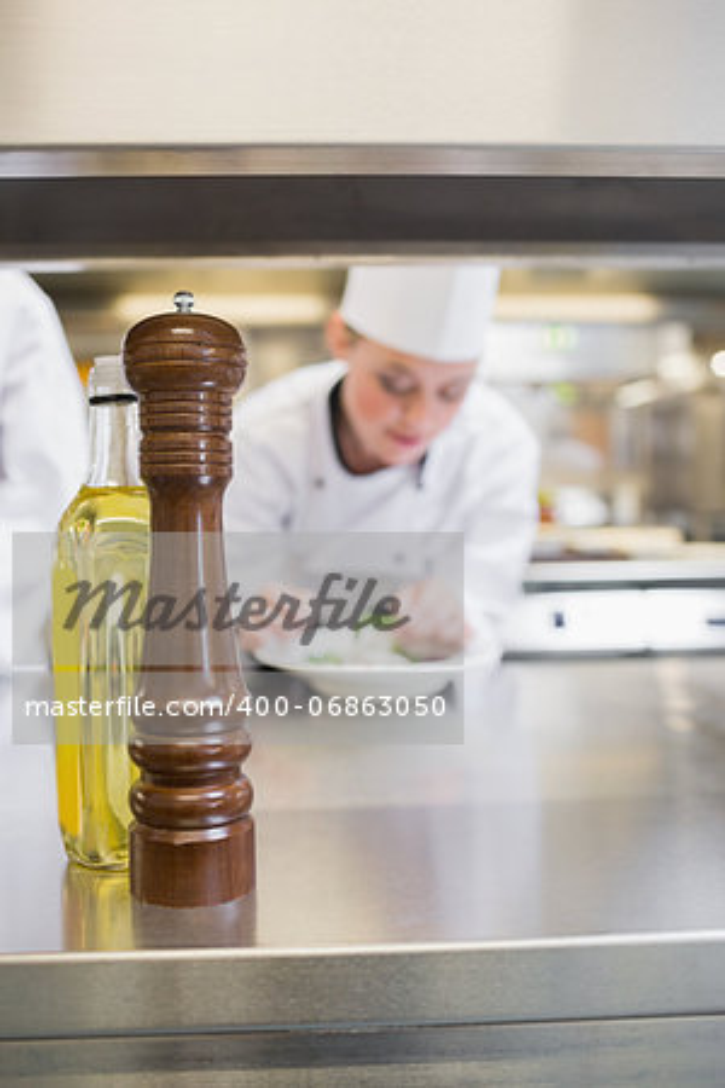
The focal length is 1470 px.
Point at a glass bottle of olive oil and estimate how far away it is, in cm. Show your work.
Position in the image: (102, 627)
Opposite edges: (88, 864), (112, 356)
Apparent span = √((112 - 88)² + (864 - 356)²) = 509 px
True span ≈ 31.5 cm
Distance = focal length · true span / apparent span = 1470 · 31.5 / 509 = 91.0 cm
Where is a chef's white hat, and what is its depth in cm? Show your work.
Position in the image: (424, 308)
Opposite edges: (341, 303), (489, 313)
Apparent span = √((489 - 341)² + (313 - 303)²) = 148 px
True span ≈ 18.6 cm
Distance = focal length · true span / apparent span = 1470 · 18.6 / 148 = 184.7 cm
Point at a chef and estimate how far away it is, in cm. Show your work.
Position in the image: (399, 443)
Opposite edges: (351, 274), (457, 646)
Apparent span = √((457 - 351)² + (646 - 274)²) = 387 px
True span ≈ 55.3 cm
Distance = focal length · true span / apparent span = 1470 · 55.3 / 387 = 210.1 cm
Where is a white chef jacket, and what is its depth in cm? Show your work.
Position in the image: (392, 496)
Opposite edges: (235, 441), (535, 521)
Apparent span = √((535 - 235)² + (521 - 441)²) = 310 px
True span ≈ 46.1 cm
Distance = focal length · true span / apparent span = 1470 · 46.1 / 310 = 218.6 cm
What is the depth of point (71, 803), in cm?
91.3
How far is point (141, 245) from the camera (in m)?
1.10
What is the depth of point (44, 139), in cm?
84.8
